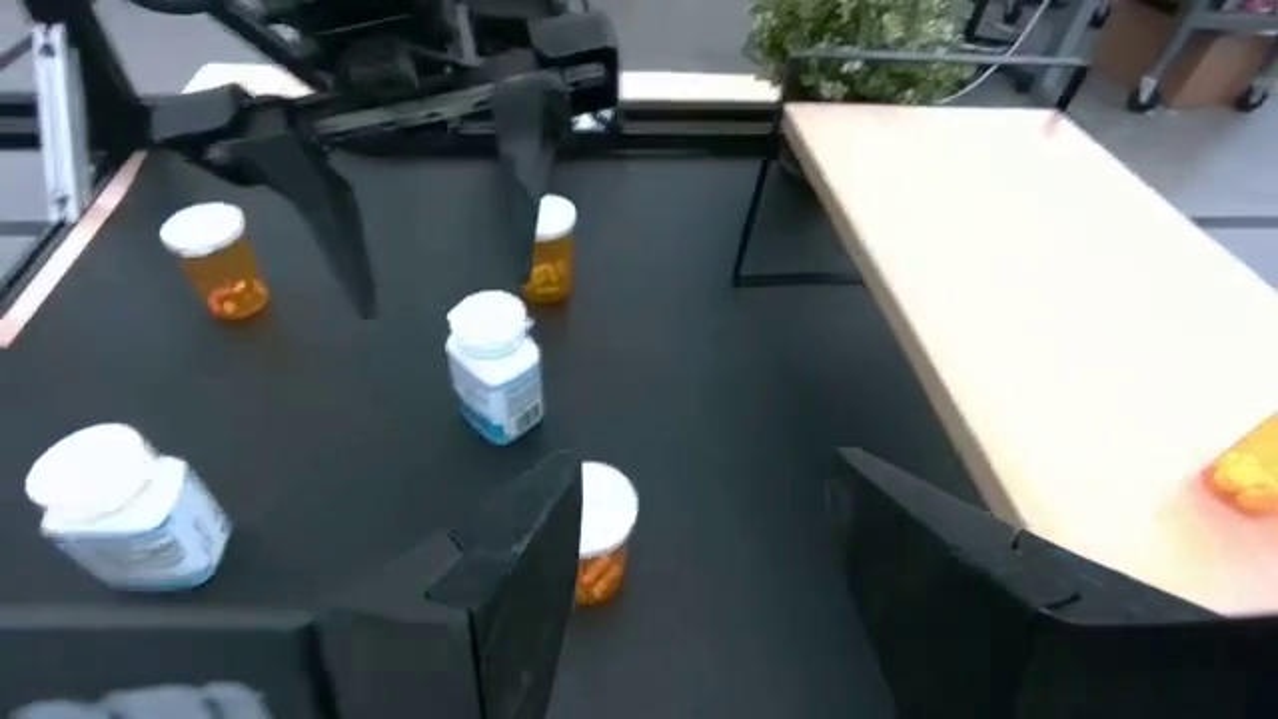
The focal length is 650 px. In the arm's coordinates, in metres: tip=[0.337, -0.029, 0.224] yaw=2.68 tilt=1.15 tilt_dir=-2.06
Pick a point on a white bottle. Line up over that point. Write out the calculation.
White bottle: pixel (494, 356)
Spot straight below the gripper: below the image
Gap right in the image ≈ -0.082 m
Gap up in the image ≈ 0.186 m
Image right, in the arm's axes = (cos(yaw), sin(yaw)) = (cos(2.68), sin(2.68)) = (-0.895, 0.445)
Image up, in the arm's axes = (-sin(yaw), cos(yaw)) = (-0.445, -0.895)
Move = gap right · image right + gap up · image up = -0.082 · (-0.895, 0.445) + 0.186 · (-0.445, -0.895) = (-0.009, -0.203) m
Target = tip + move = (0.337, -0.029) + (-0.009, -0.203) = (0.328, -0.232) m
Length of the move = √((-0.009)² + (-0.203)²) = 0.203 m
Lined up before the move (within 0.02 m)? 0.203 ≥ 0.02, so no
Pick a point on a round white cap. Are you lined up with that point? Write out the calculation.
Round white cap: pixel (610, 500)
Spot straight below the gripper: below the image
Gap right in the image ≈ -0.016 m
Gap up in the image ≈ 0.100 m
Image right, in the arm's axes = (cos(yaw), sin(yaw)) = (cos(2.68), sin(2.68)) = (-0.895, 0.445)
Image up, in the arm's axes = (-sin(yaw), cos(yaw)) = (-0.445, -0.895)
Move = gap right · image right + gap up · image up = -0.016 · (-0.895, 0.445) + 0.100 · (-0.445, -0.895) = (-0.030, -0.097) m
Target = tip + move = (0.337, -0.029) + (-0.030, -0.097) = (0.307, -0.126) m
Length of the move = √((-0.030)² + (-0.097)²) = 0.102 m
Lined up (within 0.02 m)? 0.102 ≥ 0.02, so no
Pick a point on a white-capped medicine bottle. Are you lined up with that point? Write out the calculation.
White-capped medicine bottle: pixel (134, 520)
Spot straight below the gripper: below the image
Gap right in the image ≈ -0.223 m
Gap up in the image ≈ 0.085 m
Image right, in the arm's axes = (cos(yaw), sin(yaw)) = (cos(2.68), sin(2.68)) = (-0.895, 0.445)
Image up, in the arm's axes = (-sin(yaw), cos(yaw)) = (-0.445, -0.895)
Move = gap right · image right + gap up · image up = -0.223 · (-0.895, 0.445) + 0.085 · (-0.445, -0.895) = (0.162, -0.175) m
Target = tip + move = (0.337, -0.029) + (0.162, -0.175) = (0.499, -0.204) m
Length of the move = √(0.162² + (-0.175)²) = 0.238 m
Lined up (within 0.02 m)? 0.238 ≥ 0.02, so no
